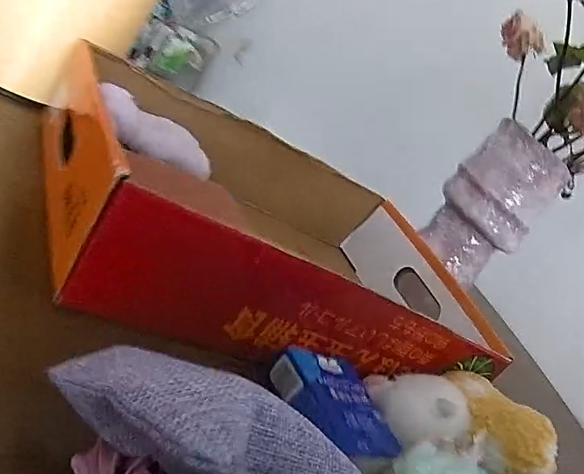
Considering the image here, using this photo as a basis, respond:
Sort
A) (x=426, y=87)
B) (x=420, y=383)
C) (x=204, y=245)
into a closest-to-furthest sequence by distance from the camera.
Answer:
1. (x=204, y=245)
2. (x=420, y=383)
3. (x=426, y=87)

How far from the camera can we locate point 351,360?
357 mm

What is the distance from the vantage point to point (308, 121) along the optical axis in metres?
1.605

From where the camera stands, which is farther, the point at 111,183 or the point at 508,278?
the point at 508,278

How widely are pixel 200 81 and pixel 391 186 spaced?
1117 millimetres

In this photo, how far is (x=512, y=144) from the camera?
0.763 metres

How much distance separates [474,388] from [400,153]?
100.1 centimetres

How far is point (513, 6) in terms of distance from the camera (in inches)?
47.06

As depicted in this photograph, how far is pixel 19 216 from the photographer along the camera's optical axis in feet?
0.996

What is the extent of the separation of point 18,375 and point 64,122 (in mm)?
192

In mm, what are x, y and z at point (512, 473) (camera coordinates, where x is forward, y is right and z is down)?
(330, 139, 135)

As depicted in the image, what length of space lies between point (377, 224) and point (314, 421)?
327 mm

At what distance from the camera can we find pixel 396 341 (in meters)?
0.360

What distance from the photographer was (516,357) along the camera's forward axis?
2.628 feet

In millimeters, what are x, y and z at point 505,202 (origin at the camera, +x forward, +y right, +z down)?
(766, 281, -54)

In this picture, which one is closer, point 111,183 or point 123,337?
point 111,183

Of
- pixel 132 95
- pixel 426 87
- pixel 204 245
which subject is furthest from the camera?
pixel 426 87

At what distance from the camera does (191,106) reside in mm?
473

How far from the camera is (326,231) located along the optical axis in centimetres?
59.3

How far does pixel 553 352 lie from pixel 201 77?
1.673 metres

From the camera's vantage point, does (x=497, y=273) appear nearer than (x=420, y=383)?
No

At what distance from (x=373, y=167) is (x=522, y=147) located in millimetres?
622

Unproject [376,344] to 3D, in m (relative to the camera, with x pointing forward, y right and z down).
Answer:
(0.355, 0.051, 0.062)
